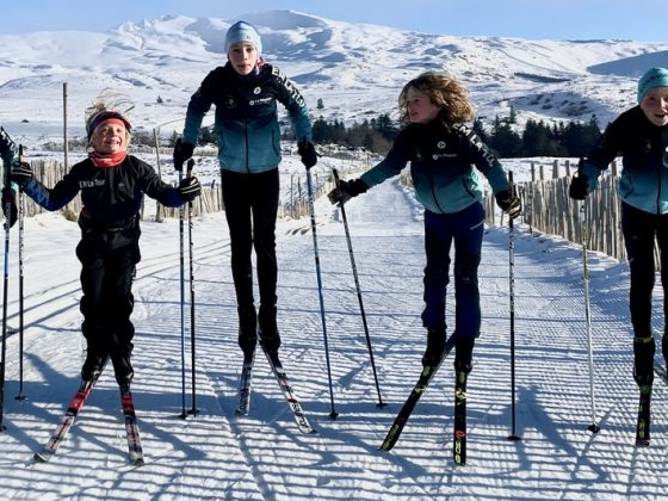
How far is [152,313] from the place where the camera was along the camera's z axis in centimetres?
788

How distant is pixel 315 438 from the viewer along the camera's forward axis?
13.7 feet

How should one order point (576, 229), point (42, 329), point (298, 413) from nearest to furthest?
point (298, 413) → point (42, 329) → point (576, 229)

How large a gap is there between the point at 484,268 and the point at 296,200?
28.6 m

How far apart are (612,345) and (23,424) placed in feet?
14.8

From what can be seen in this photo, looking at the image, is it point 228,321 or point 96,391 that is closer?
point 96,391

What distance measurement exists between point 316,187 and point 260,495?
48.6 m

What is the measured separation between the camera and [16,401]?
4651 millimetres

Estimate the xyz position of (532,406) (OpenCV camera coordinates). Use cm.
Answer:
(114, 91, 483)

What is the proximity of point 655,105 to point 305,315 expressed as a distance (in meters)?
4.10

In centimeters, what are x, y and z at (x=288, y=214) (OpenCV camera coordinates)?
(-218, -171, 3665)

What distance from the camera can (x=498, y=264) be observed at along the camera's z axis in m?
12.8

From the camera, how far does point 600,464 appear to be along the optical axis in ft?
12.9

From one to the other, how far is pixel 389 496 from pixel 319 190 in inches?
1929

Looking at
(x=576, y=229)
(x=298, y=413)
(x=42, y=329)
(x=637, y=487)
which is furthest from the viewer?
(x=576, y=229)

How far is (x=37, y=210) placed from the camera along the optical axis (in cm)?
2108

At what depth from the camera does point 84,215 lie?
418 centimetres

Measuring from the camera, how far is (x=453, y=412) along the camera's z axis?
4647 mm

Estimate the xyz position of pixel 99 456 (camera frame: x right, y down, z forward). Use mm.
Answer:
(-1155, 1015, 3789)

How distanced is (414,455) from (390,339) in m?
2.72

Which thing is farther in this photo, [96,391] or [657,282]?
[657,282]

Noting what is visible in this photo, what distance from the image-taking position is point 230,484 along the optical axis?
352cm

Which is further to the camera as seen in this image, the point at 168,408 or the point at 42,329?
the point at 42,329
